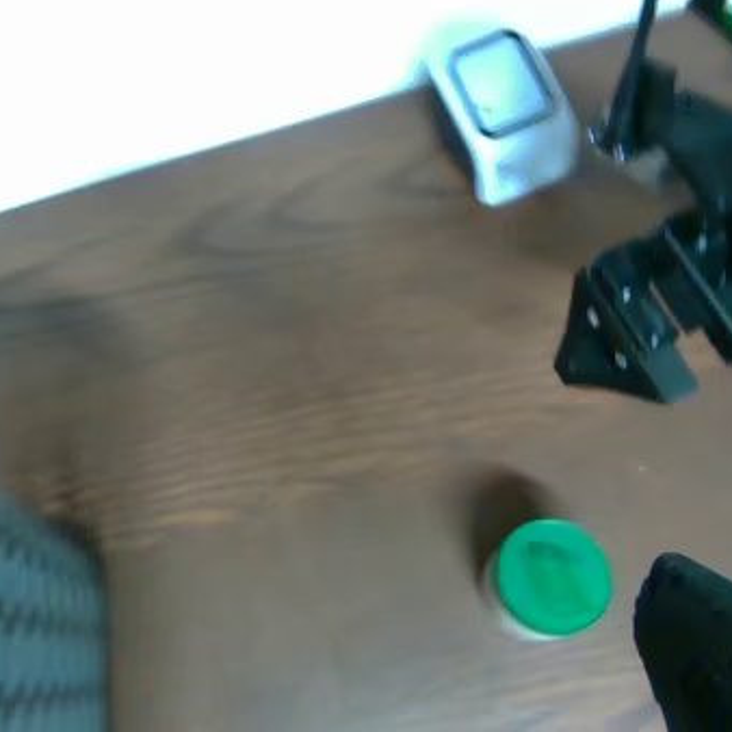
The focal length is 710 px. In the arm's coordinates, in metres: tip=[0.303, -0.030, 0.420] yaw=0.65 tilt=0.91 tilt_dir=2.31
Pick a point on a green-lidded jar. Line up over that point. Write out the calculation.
Green-lidded jar: at (549, 583)
Where the gripper would land: (364, 665)
Offset right in the image ≈ 0.111 m
Offset up in the image ≈ 0.042 m
Image right, in the arm's axes = (cos(yaw), sin(yaw)) = (cos(0.65), sin(0.65)) = (0.796, 0.605)
Image up, in the arm's axes = (-sin(yaw), cos(yaw)) = (-0.605, 0.796)
Move = offset right × image right + offset up × image up = 0.111 × (0.796, 0.605) + 0.042 × (-0.605, 0.796) = (0.063, 0.101) m
Target = tip + move = (0.303, -0.030) + (0.063, 0.101) = (0.366, 0.071) m
Length of the move = √(0.063² + 0.101²) = 0.119 m
Lined up before the move (within 0.02 m)? 0.119 ≥ 0.02, so no
